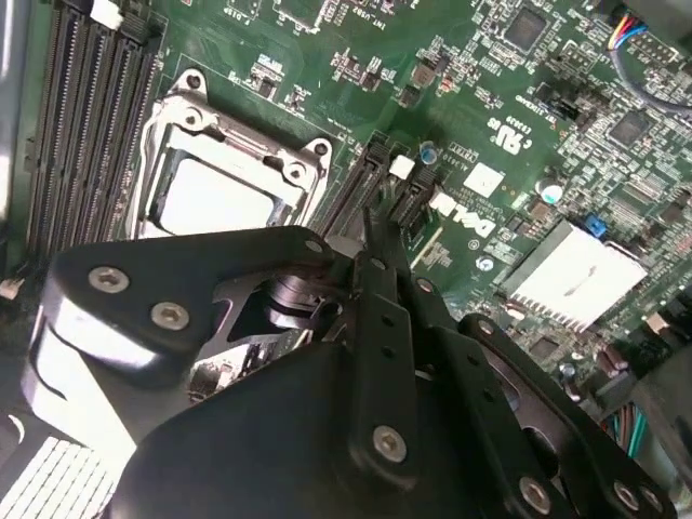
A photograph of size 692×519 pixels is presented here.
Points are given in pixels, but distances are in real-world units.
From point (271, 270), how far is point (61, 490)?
0.709 ft

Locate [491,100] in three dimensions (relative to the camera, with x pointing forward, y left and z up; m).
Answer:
(0.165, -0.057, 0.061)

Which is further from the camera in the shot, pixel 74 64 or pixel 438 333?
pixel 74 64

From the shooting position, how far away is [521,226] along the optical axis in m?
0.19

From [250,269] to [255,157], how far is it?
0.09 m

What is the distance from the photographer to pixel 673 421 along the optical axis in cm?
18.4

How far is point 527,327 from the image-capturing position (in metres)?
0.22

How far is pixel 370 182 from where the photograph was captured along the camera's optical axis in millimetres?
185

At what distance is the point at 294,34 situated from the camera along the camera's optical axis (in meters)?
0.16

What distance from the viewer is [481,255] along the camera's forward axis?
0.665ft

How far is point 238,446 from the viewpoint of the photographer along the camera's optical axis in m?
0.06

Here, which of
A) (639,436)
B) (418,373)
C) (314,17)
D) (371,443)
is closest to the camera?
(371,443)

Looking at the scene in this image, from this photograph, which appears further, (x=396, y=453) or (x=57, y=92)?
(x=57, y=92)

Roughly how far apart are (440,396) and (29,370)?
0.264 ft

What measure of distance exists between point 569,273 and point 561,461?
0.385 ft

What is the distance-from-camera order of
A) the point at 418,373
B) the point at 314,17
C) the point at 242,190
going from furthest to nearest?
the point at 242,190 → the point at 314,17 → the point at 418,373

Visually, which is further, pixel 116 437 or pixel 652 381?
pixel 652 381

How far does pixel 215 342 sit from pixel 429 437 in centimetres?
5.1

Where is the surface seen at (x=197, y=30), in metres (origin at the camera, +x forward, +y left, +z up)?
(0.158, 0.055, 0.084)

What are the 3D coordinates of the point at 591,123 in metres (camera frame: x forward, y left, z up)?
(0.166, -0.097, 0.052)

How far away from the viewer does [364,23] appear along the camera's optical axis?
154 mm

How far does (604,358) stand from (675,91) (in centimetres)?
13.5

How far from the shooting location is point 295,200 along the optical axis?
0.610 feet
